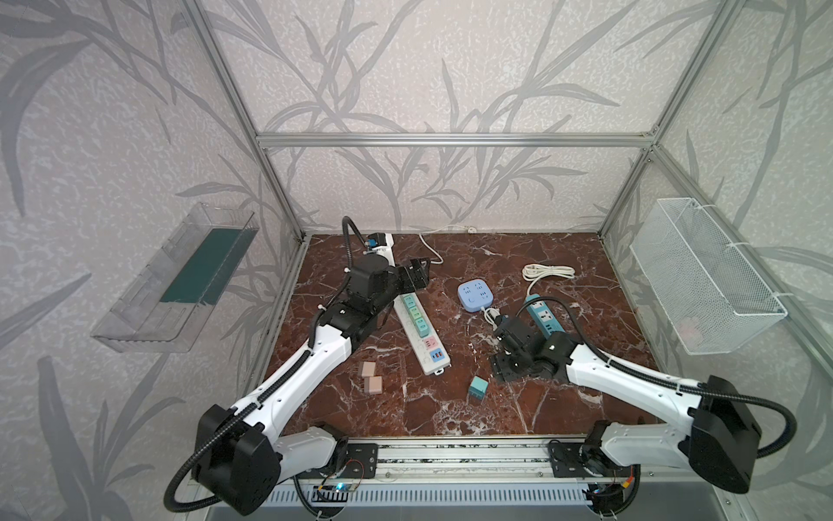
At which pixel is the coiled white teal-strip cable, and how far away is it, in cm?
(532, 272), 109.9 cm
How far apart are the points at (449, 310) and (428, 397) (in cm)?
27.5
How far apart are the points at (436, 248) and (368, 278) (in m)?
0.66
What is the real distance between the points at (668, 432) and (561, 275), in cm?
62.4
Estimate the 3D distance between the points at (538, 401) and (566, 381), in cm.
31.4
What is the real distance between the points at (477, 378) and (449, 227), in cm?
62.0
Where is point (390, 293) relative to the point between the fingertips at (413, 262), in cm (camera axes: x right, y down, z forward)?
-3.8, 6.2, -13.2
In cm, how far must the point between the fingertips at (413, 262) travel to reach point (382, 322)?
17.1
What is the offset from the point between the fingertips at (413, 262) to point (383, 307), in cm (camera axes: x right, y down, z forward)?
-4.9, 8.8, -14.9
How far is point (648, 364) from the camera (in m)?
0.92
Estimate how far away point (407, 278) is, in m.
0.69
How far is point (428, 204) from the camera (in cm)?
119.7
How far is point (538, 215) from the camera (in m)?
1.24
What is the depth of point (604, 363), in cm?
52.4
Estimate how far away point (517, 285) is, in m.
1.09
